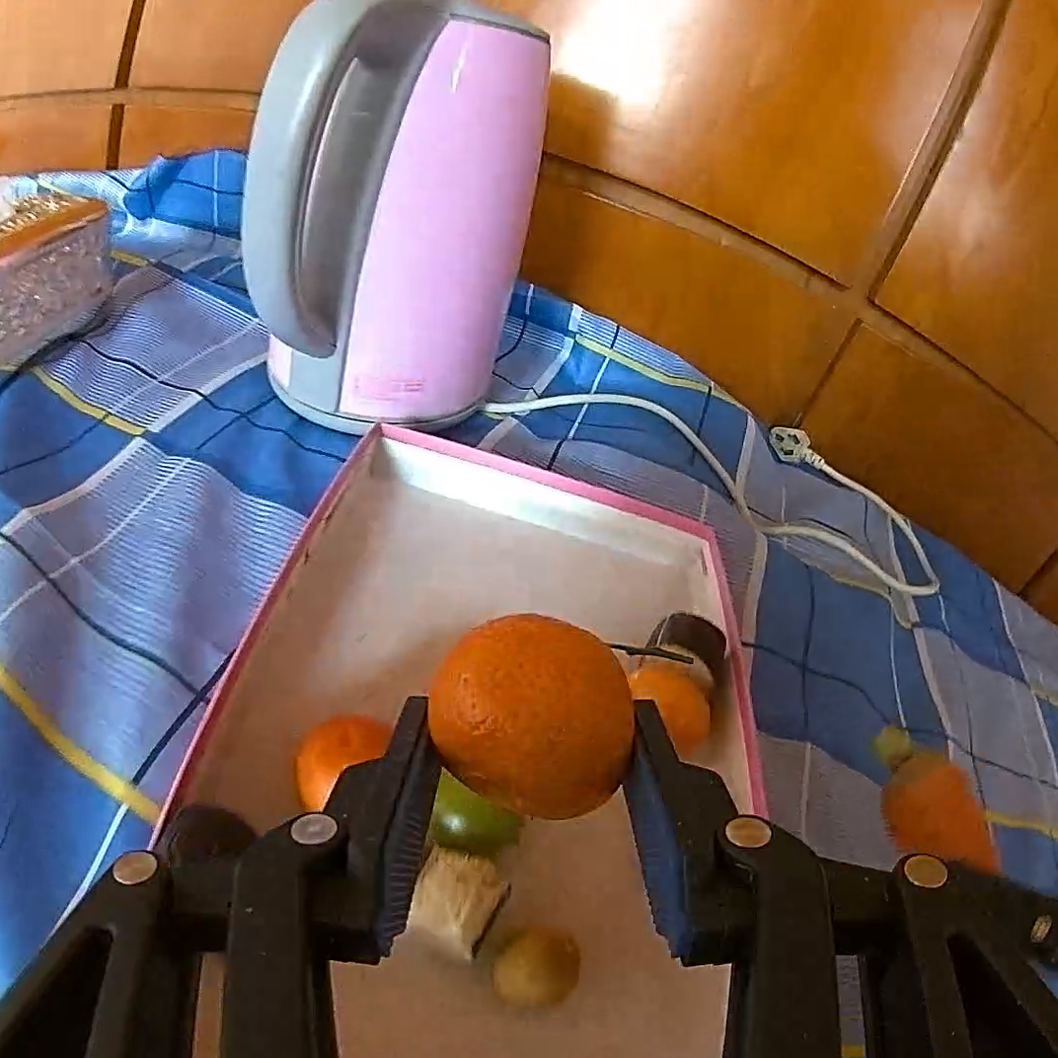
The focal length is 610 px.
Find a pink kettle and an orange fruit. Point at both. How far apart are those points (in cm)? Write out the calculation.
Pink kettle: pixel (398, 127), depth ≈ 21.7 cm
Orange fruit: pixel (530, 702), depth ≈ 9.3 cm
Gap in the image plane ≈ 22.0 cm
Depth gap = 21.7 − 9.3 = 12.4 cm
Total distance = √(gap in the image plane² + depth gap²) = √(22.0² + 12.4²) = 25.3 cm
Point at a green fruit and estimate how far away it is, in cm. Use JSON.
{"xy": [470, 822], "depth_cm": 16.5}
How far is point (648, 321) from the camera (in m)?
0.476
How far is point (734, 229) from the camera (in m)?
0.416
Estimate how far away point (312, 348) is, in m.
0.276
